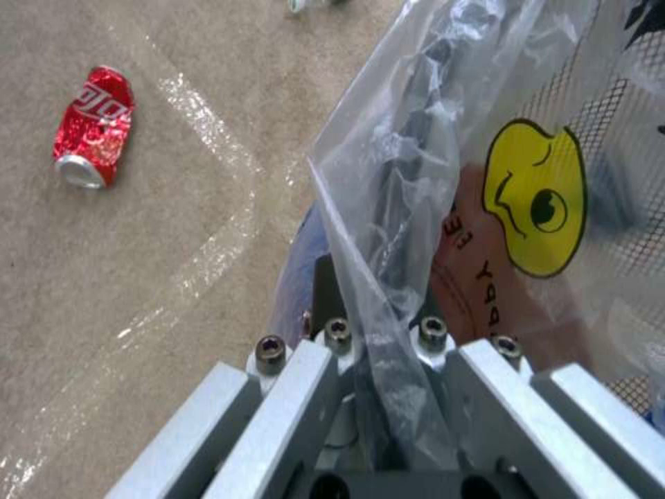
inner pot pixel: not in view
the crushed red can at column 93, row 129 distance from the surface at column 175, row 110: 11.0 centimeters
the surface at column 100, row 219 distance from lens: 43.8 centimeters
